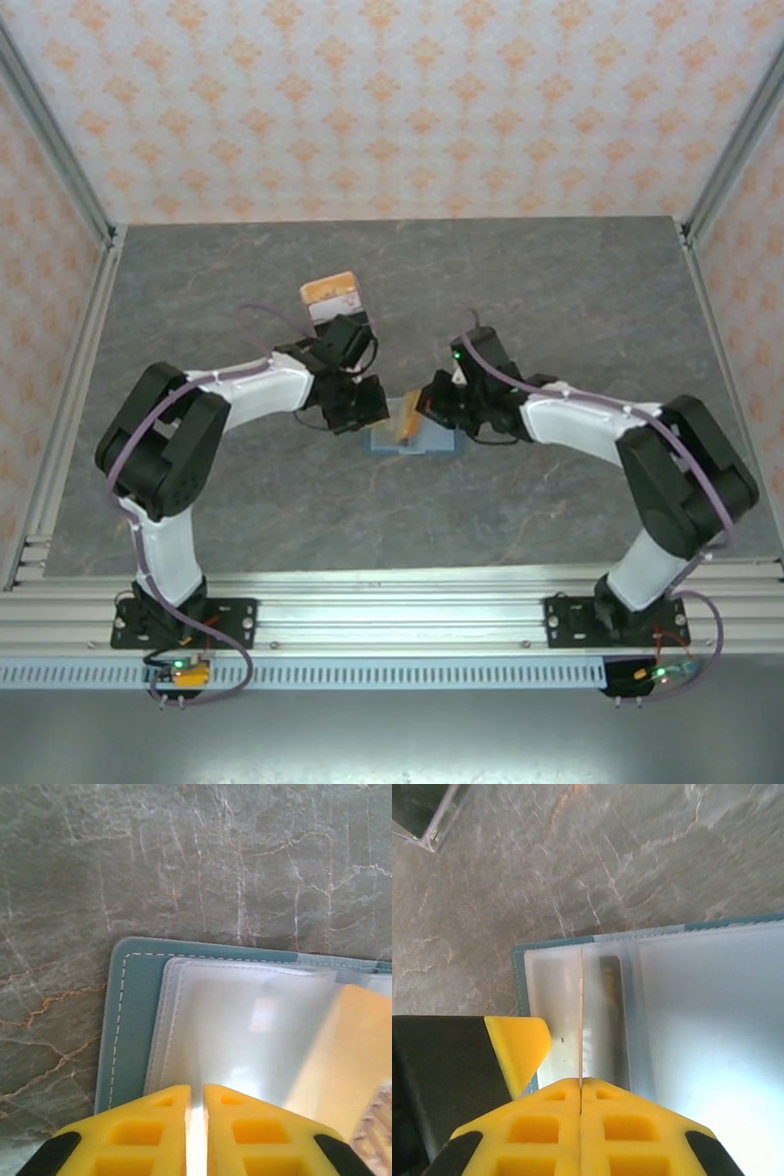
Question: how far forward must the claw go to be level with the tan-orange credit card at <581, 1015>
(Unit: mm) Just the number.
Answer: 53

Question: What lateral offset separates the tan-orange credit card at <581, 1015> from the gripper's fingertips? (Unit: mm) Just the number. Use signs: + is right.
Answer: -1

